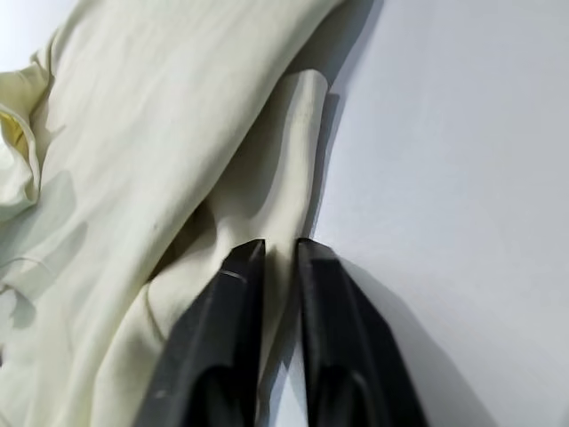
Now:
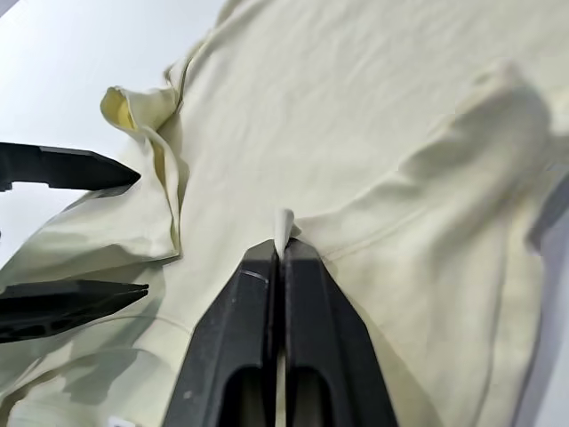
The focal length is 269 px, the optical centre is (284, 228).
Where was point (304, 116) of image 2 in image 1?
[143, 45]
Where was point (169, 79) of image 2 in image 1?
[37, 61]
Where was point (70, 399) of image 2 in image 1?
out of view
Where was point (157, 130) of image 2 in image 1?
[30, 110]
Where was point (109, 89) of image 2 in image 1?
out of view
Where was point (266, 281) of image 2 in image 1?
on the gripper
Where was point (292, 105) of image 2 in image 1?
[134, 40]
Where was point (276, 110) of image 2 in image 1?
[121, 51]
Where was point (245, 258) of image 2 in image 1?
on the gripper
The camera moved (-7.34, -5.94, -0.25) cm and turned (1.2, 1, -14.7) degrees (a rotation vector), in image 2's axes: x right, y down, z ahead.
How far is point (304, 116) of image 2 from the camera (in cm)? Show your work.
In image 1: (143, 45)
Lens distortion: small
With the camera's turn undone = (143, 45) rotated by (-1.2, -1, 14.7) degrees = (189, 22)
Disparity in x = 189 − 304 = -115 px
Pixels from centre = 189 − 284 = -95 px
Depth = (focal length × move right − pixels from centre × move ahead) ÷ disparity = (269 × (-7.34) − (-95) × (-0.25)) ÷ (-115) = (-1974.46 − 23.75) ÷ (-115) = -1998.21 ÷ (-115) = 17.4 cm
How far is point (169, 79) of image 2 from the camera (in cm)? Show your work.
In image 1: (37, 61)
Lens distortion: small
With the camera's turn undone = (37, 61) rotated by (-1.2, -1, 14.7) degrees = (82, 9)
Disparity in x = 82 − 169 = -87 px
Pixels from centre = 82 − 284 = -202 px
Depth = (focal length × move right − pixels from centre × move ahead) ÷ disparity = (269 × (-7.34) − (-202) × (-0.25)) ÷ (-87) = (-1974.46 − 50.5) ÷ (-87) = -2024.96 ÷ (-87) = 23.3 cm
